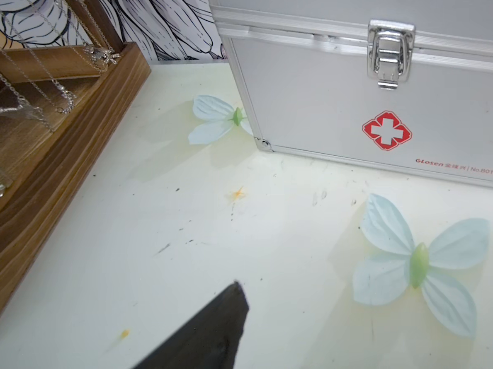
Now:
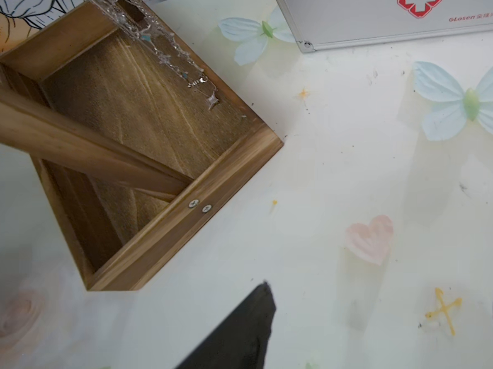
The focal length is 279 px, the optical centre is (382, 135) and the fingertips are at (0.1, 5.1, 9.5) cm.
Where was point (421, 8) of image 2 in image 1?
[386, 142]
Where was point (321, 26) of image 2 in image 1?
[282, 129]
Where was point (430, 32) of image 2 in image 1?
[395, 167]
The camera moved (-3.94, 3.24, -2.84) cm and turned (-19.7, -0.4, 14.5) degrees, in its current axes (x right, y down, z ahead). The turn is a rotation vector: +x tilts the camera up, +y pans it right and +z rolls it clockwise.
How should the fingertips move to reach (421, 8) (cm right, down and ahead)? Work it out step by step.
In image 1: (386, 142)
Lens distortion: small
Corrected for the turn = (386, 142) rotated by (19.7, 0.4, -14.5) degrees = (377, 42)
Shift in x = 377 - 421 = -44 px
Pixels from centre = 377 - 382 = -5 px
Depth = (focal length * move right - pixels from centre * move ahead) / shift = (279 * (-3.94) - (-5) * (-2.84)) / (-44) = (-1099.26 - 14.2) / (-44) = -1113.46 / (-44) = 25.3 cm
Right of the camera ~ 3.5 cm
Down from the camera ~ -10.7 cm
Offset = (right, down, depth) - fingertips = (3.5, -10.7, 25.3) - (0.1, 5.1, 9.5) = (3.4, -15.8, 15.8) cm
Between the fingers? no
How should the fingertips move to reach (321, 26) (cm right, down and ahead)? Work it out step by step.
In image 1: (282, 129)
Lens distortion: small
Corrected for the turn = (282, 129) rotated by (19.7, 0.4, -14.5) degrees = (268, 57)
Shift in x = 268 - 321 = -53 px
Pixels from centre = 268 - 382 = -114 px
Depth = (focal length * move right - pixels from centre * move ahead) / shift = (279 * (-3.94) - (-114) * (-2.84)) / (-53) = (-1099.26 - 323.76) / (-53) = -1423.02 / (-53) = 26.8 cm
Right of the camera ~ -5.9 cm
Down from the camera ~ -9.8 cm
Offset = (right, down, depth) - fingertips = (-5.9, -9.8, 26.8) - (0.1, 5.1, 9.5) = (-6.0, -14.9, 17.3) cm
Between the fingers? no
